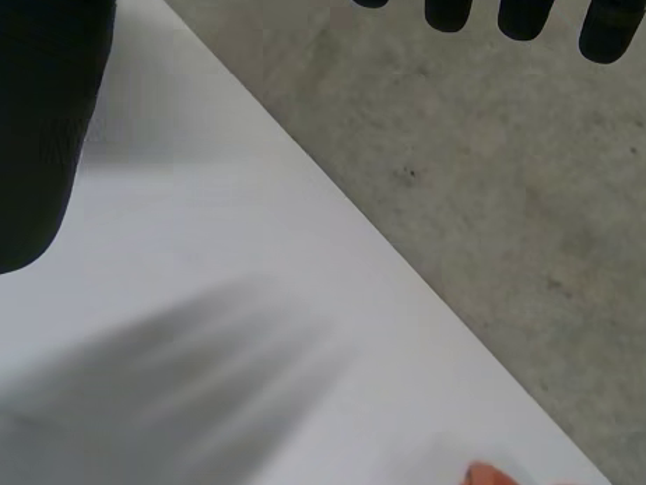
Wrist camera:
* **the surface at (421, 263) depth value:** 65.6 cm
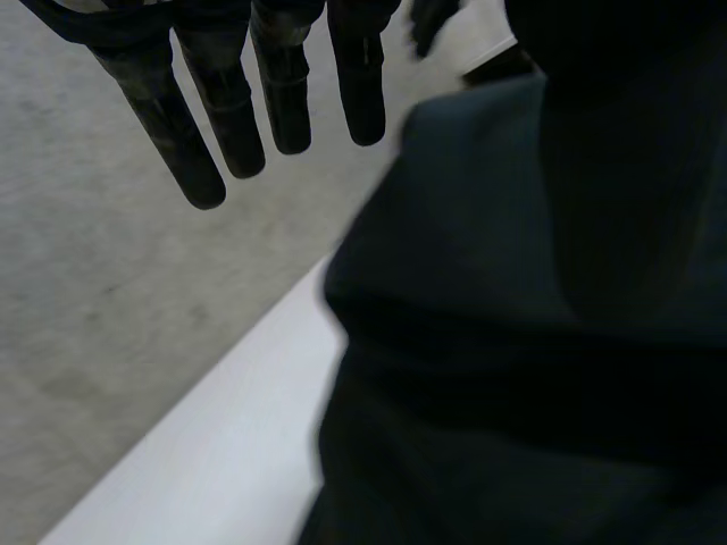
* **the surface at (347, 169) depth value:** 103.9 cm
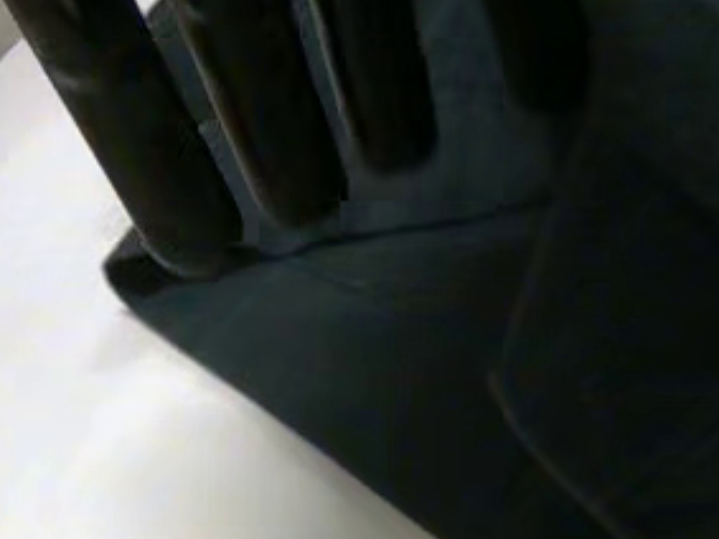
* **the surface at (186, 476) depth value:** 21.8 cm
